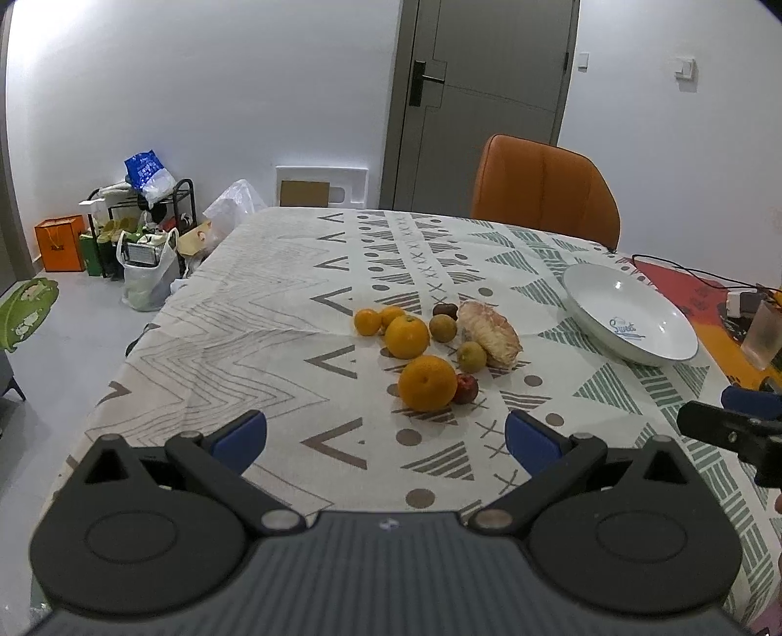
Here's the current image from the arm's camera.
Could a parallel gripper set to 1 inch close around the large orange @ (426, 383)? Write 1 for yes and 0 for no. 0
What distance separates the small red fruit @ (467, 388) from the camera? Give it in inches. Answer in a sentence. The depth is 11 inches.
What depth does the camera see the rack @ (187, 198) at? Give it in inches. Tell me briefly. Roughly 64 inches.
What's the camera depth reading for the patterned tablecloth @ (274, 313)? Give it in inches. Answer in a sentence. The camera is 13 inches from the patterned tablecloth @ (274, 313).
